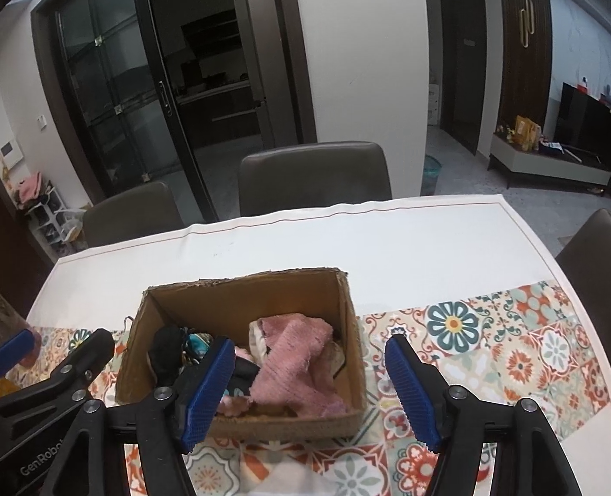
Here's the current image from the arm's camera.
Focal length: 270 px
Query: What is the direct line distance between the point at 292,465 and the point at 398,66? Report lengths in inches.
Result: Around 57.4 inches.
Query: The point at 292,465: more than 4 inches from the lens or not? Write 1 for yes and 0 for no.
Result: 1
Query: What's the distance to the point at 424,484 from the camera position? Report lengths in inches.
Result: Around 7.8 inches.
Query: Tell me how far into the scene the point at 307,177 sits, measured from the camera. Report lengths in inches.
Result: Around 25.2 inches.
Query: depth of the point at 214,460
Report lengths in inches.
Result: Around 9.9 inches.
Query: what is distance of the point at 135,333 to the camera
Report lengths in inches.
Result: Around 9.5 inches.
Query: Where along the depth axis is the point at 226,353, counting from the camera? Report lengths in inches.
Result: Around 4.3 inches.
Query: Estimate the camera's range to the point at 398,66. Report lengths in inches.
Result: Around 40.4 inches.
